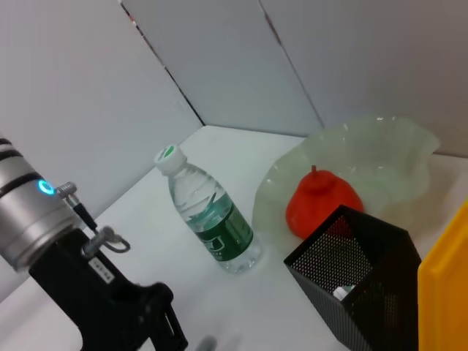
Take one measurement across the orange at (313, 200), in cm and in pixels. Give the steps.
Actual span: about 7.8 cm
Opposite edges: (286, 213), (349, 183)
Span in the image = sqrt((349 - 286)^2 + (213 - 183)^2) = 70 px
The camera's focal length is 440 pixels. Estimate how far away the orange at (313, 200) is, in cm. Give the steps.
Depth = focal length * actual span / span in the image = 440 * 7.8 / 70 = 49.0 cm
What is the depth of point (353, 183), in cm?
56.3
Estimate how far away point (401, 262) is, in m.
0.320
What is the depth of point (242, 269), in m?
0.544
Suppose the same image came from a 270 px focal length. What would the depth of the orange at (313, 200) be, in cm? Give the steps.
Depth = focal length * actual span / span in the image = 270 * 7.8 / 70 = 30.1 cm
